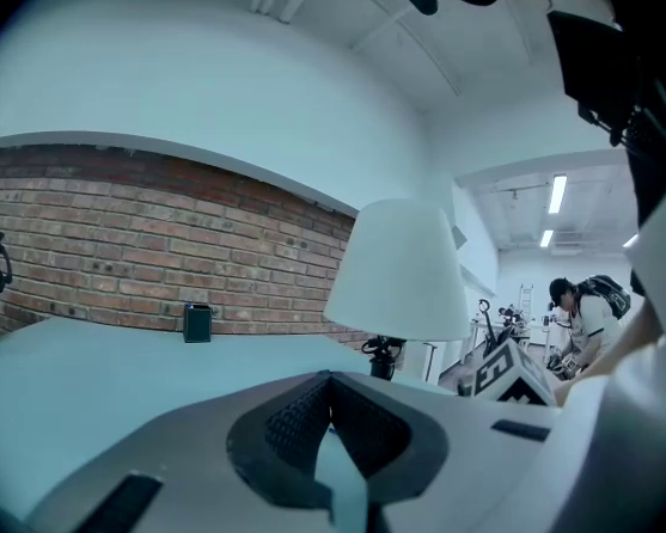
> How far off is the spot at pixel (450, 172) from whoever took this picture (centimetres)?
148.7 centimetres
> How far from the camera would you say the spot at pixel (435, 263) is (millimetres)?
192 millimetres
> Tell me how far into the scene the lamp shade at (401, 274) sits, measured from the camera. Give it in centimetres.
19.2 centimetres
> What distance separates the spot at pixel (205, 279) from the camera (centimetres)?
62.5 centimetres
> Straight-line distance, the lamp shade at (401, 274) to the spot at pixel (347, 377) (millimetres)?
131 millimetres
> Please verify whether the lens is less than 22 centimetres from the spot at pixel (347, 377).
Yes
